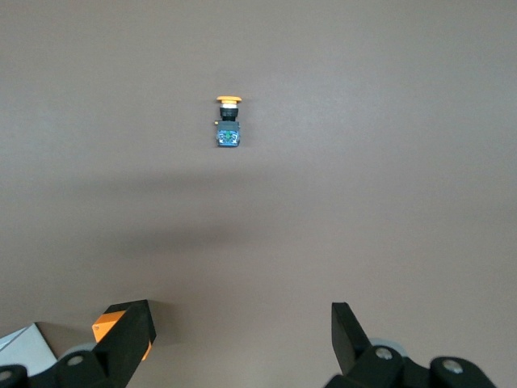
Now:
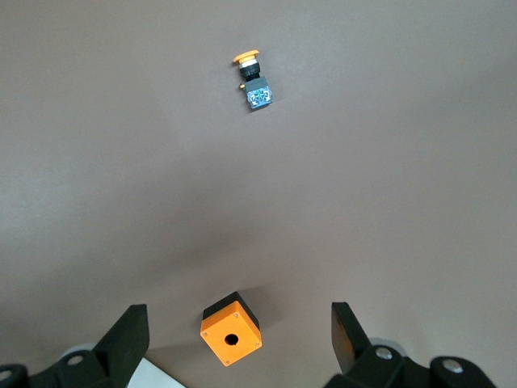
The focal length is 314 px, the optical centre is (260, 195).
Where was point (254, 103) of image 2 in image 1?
[220, 140]
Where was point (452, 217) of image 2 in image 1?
[368, 310]
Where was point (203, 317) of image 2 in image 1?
[105, 311]
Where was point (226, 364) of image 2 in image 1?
hidden
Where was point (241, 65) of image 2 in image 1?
[222, 105]
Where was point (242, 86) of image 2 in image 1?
[216, 122]
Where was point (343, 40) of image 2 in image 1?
[321, 117]
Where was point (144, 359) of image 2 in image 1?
[36, 329]
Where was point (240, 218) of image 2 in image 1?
[174, 235]
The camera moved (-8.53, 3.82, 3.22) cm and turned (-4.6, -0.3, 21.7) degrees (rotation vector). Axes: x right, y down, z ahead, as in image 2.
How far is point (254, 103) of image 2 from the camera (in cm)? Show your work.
Match in image 1: (220, 140)
Lens distortion: small
With the camera's turn undone = (220, 140) rotated by (4.6, 0.3, -21.7) degrees = (199, 133)
Disparity in x = 199 - 254 = -55 px
Pixels from centre = 199 - 260 = -61 px
Depth = (focal length * move right - pixels from centre * move ahead) / disparity = (314 * (-8.53) - (-61) * 3.22) / (-55) = (-2678.42 - (-196.42)) / (-55) = -2482 / (-55) = 45.1 cm
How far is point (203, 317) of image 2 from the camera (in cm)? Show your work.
Match in image 1: (105, 311)
Lens distortion: small
With the camera's turn undone = (105, 311) rotated by (4.6, 0.3, -21.7) degrees = (159, 330)
Disparity in x = 159 - 203 = -44 px
Pixels from centre = 159 - 260 = -101 px
Depth = (focal length * move right - pixels from centre * move ahead) / disparity = (314 * (-8.53) - (-101) * 3.22) / (-44) = (-2678.42 - (-325.22)) / (-44) = -2353.2 / (-44) = 53.5 cm
